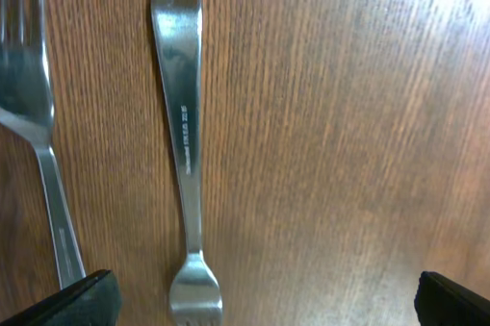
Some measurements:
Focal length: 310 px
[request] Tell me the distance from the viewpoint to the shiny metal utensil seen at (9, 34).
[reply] Approximately 123 mm.
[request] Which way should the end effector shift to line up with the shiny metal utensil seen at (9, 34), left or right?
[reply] Left!
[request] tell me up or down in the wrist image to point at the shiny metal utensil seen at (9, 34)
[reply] I'd say up.
